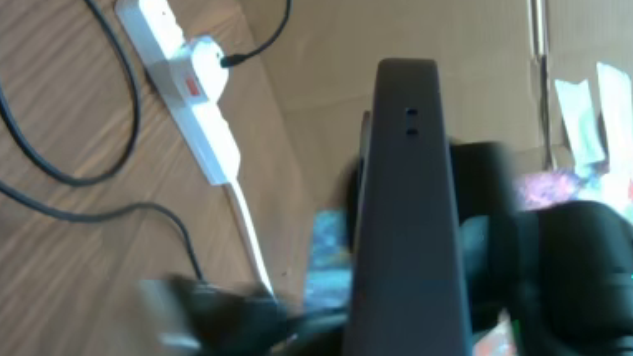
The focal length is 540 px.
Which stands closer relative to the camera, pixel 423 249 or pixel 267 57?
pixel 423 249

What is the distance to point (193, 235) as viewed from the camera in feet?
1.744

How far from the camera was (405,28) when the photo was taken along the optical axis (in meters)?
0.836

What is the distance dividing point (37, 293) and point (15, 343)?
32 mm

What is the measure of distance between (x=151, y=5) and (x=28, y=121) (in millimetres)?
186

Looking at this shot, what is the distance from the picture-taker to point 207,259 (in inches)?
21.72

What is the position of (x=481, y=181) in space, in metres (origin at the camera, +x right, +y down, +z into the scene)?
(0.062, 0.001, 0.197)

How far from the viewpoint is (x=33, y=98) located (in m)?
0.366

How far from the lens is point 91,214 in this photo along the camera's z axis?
1.296 ft

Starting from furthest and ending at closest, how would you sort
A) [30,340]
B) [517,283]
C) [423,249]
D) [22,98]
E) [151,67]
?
[151,67], [22,98], [30,340], [517,283], [423,249]

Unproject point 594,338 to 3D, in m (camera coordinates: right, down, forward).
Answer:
(0.121, 0.070, 0.220)

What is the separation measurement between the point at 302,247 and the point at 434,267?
2.663 ft

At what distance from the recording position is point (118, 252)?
414 mm

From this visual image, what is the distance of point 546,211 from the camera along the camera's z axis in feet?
0.859

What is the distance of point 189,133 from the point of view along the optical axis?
55.4 centimetres

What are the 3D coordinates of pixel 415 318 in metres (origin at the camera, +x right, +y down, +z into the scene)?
(0.013, 0.019, 0.071)

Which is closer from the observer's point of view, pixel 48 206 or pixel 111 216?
pixel 48 206

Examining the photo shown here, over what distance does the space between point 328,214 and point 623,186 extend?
22.11 inches

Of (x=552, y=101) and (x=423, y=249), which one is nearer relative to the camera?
(x=423, y=249)

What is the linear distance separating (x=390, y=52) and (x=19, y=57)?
595mm

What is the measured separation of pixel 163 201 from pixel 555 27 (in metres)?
0.647

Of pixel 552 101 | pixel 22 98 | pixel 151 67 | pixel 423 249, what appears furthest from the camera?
pixel 552 101

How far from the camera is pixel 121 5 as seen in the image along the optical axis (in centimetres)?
48.4
